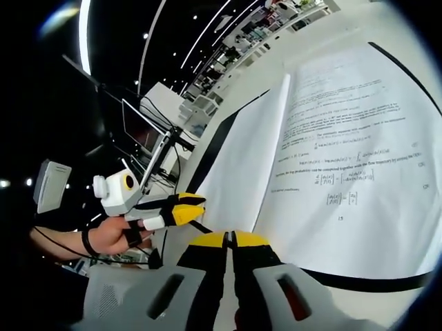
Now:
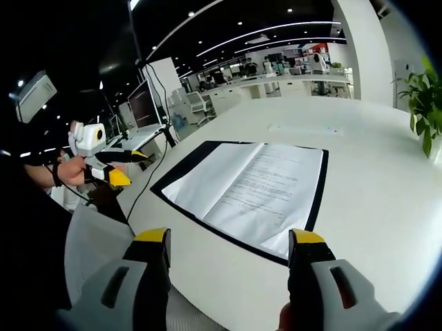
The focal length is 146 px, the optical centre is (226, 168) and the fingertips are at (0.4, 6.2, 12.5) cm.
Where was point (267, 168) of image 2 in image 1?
[320, 90]
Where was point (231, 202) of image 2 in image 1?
[295, 183]
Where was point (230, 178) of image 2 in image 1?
[271, 140]
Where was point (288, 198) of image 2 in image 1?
[400, 114]
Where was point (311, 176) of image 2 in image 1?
[387, 68]
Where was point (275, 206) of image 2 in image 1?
[395, 141]
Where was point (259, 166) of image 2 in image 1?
[305, 95]
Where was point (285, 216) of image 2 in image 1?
[428, 155]
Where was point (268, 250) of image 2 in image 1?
out of view
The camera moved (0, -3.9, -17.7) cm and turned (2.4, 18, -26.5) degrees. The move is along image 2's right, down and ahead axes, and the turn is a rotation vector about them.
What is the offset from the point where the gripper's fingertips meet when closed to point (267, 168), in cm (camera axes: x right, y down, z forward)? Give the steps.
Same point in image 1: (320, 90)
Lens distortion: too large to triangulate
Depth by eye ≈ 34.5 cm
Right of the camera ≈ 9.9 cm
Down from the camera ≈ 0.0 cm
From the fingertips = (right, down, depth) - fingertips = (9.9, 0.0, 34.5) - (0.4, 6.2, 12.5) = (9.5, -6.2, 22.0) cm
If I closed now, would that point be between the fingertips? no
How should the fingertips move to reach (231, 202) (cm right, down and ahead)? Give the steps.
Same point in image 1: (295, 183)
Lens distortion: small
Without the rotation = (295, 183) rotated by (-2.4, -18, 26.5) degrees = (233, 205)
Parallax in y = 205 - 202 = 3 px, too small to triangulate
Depth by eye ≈ 29.5 cm
Right of the camera = (x - centre x) * depth / focal length = (231 - 226) * 29.5 / 146 = 1.0 cm
Down from the camera = (y - centre y) * depth / focal length = (202 - 168) * 29.5 / 146 = 6.9 cm
From the fingertips = (right, down, depth) - fingertips = (1.0, 6.9, 29.5) - (0.4, 6.2, 12.5) = (0.6, 0.7, 17.0) cm
If I closed now, would that point be between the fingertips? no
